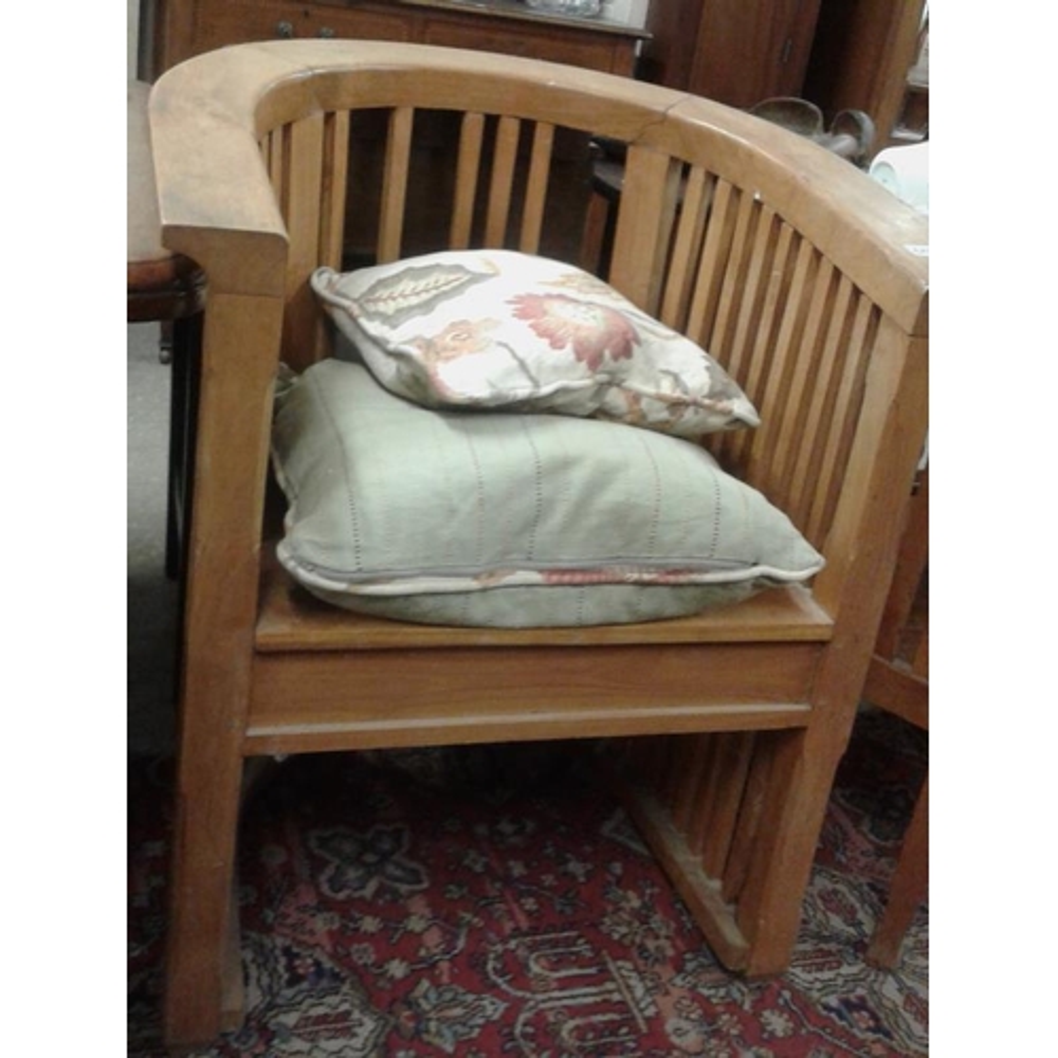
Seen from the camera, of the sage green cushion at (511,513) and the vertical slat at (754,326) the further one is the vertical slat.
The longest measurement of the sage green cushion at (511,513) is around 43 cm.
